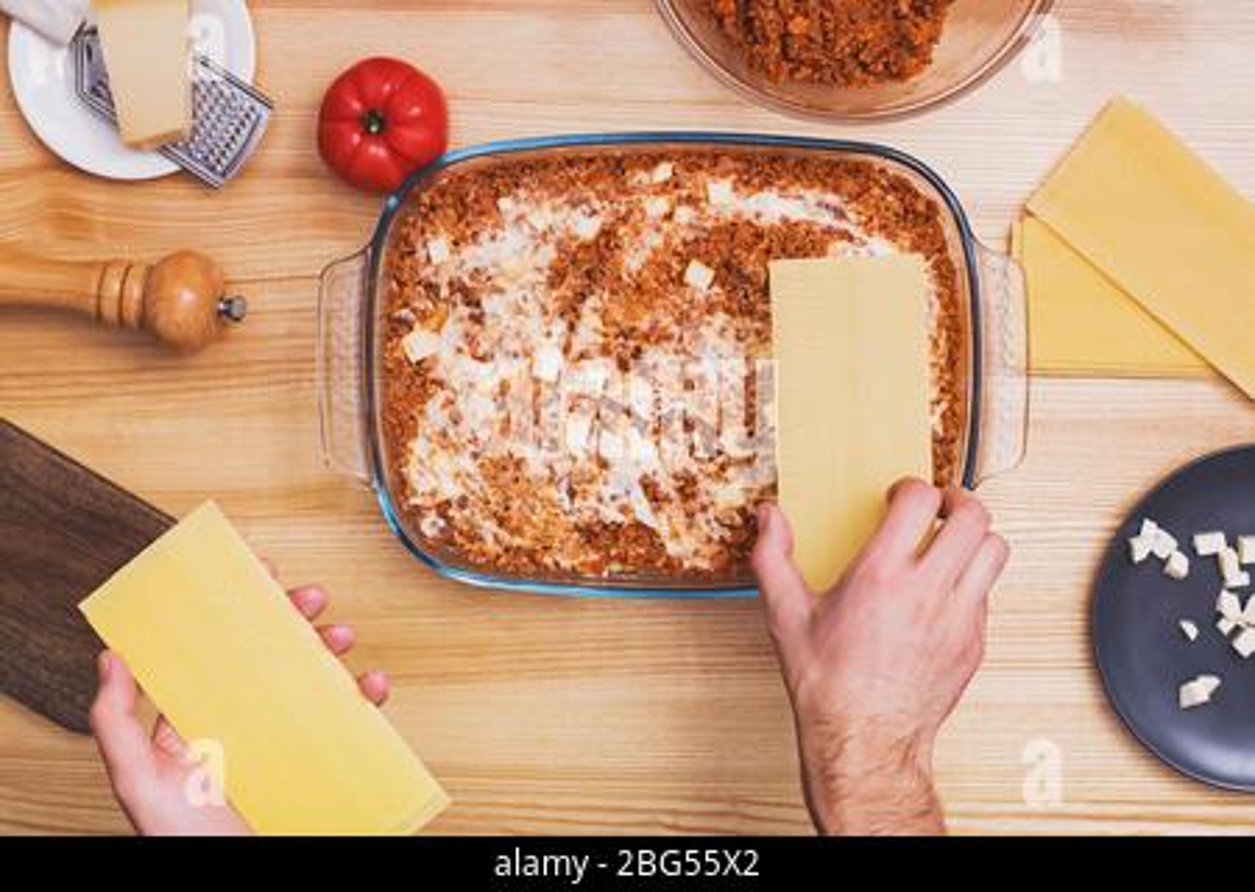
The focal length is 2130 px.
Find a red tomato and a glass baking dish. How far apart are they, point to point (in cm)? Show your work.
Red tomato: at (383, 124), depth ≈ 117.6 cm
Glass baking dish: at (369, 386), depth ≈ 117.8 cm
Offset across the image ≈ 14.5 cm
Depth offset = 117.8 - 117.6 = 0.2 cm
Straight-line distance = √(offset across the image² + depth offset²) = √(14.5² + 0.2²) = 14.5 cm
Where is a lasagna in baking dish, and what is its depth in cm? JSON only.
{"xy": [623, 349], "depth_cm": 115.9}
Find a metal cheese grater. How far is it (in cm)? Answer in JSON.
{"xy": [210, 112], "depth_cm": 120.9}
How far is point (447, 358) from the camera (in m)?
1.17
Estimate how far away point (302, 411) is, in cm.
122.8
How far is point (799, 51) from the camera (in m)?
1.16
